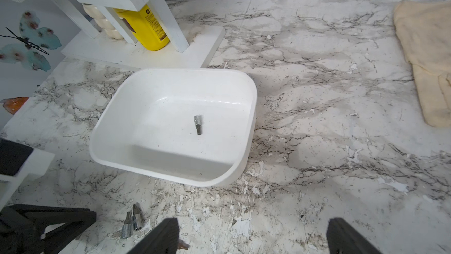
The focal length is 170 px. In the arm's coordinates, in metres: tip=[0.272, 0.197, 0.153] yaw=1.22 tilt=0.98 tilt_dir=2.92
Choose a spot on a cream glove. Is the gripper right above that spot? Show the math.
Cream glove: pixel (445, 32)
Spot straight below the gripper: (270, 232)
Offset right in the image ≈ 0.298 m
Offset up in the image ≈ 0.266 m
Image right, in the arm's axes = (cos(yaw), sin(yaw)) = (cos(1.22), sin(1.22)) = (0.344, 0.939)
Image up, in the arm's axes = (-sin(yaw), cos(yaw)) = (-0.939, 0.344)
Move = offset right * image right + offset up * image up = 0.298 * (0.344, 0.939) + 0.266 * (-0.939, 0.344) = (-0.147, 0.371) m
Target = tip + move = (0.272, 0.197) + (-0.147, 0.371) = (0.125, 0.568) m
Distance to move = sqrt((-0.147)^2 + 0.371^2) = 0.399 m
Lined up (within 0.02 m)? 0.399 >= 0.02, so no
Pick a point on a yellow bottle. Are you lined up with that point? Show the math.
Yellow bottle: pixel (141, 21)
Spot straight below the gripper: (270, 232)
Offset right in the image ≈ -0.223 m
Offset up in the image ≈ 0.328 m
Image right, in the arm's axes = (cos(yaw), sin(yaw)) = (cos(1.22), sin(1.22)) = (0.344, 0.939)
Image up, in the arm's axes = (-sin(yaw), cos(yaw)) = (-0.939, 0.344)
Move = offset right * image right + offset up * image up = -0.223 * (0.344, 0.939) + 0.328 * (-0.939, 0.344) = (-0.385, -0.097) m
Target = tip + move = (0.272, 0.197) + (-0.385, -0.097) = (-0.113, 0.100) m
Distance to move = sqrt((-0.385)^2 + (-0.097)^2) = 0.397 m
Lined up (within 0.02 m)? 0.397 >= 0.02, so no
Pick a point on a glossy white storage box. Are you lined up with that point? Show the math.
Glossy white storage box: pixel (145, 140)
Spot straight below the gripper: (270, 232)
Offset right in the image ≈ -0.221 m
Offset up in the image ≈ 0.136 m
Image right, in the arm's axes = (cos(yaw), sin(yaw)) = (cos(1.22), sin(1.22)) = (0.344, 0.939)
Image up, in the arm's axes = (-sin(yaw), cos(yaw)) = (-0.939, 0.344)
Move = offset right * image right + offset up * image up = -0.221 * (0.344, 0.939) + 0.136 * (-0.939, 0.344) = (-0.204, -0.161) m
Target = tip + move = (0.272, 0.197) + (-0.204, -0.161) = (0.068, 0.036) m
Distance to move = sqrt((-0.204)^2 + (-0.161)^2) = 0.260 m
Lined up (within 0.02 m)? 0.260 >= 0.02, so no
